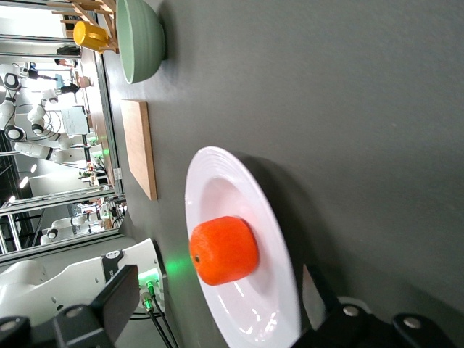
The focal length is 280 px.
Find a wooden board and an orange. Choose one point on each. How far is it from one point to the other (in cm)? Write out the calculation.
Wooden board: at (134, 110), depth ≈ 67.6 cm
Orange: at (225, 255), depth ≈ 25.0 cm
Offset in the image plane ≈ 32.6 cm
Depth offset = 67.6 - 25.0 = 42.6 cm
Total distance = sqrt(offset in the image plane^2 + depth offset^2) = sqrt(32.6^2 + 42.6^2) = 53.6 cm
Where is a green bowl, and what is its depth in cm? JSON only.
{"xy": [141, 34], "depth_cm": 39.0}
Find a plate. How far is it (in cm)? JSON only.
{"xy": [255, 308], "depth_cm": 26.9}
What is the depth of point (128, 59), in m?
0.481
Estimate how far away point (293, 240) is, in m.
0.219
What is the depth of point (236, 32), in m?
0.251
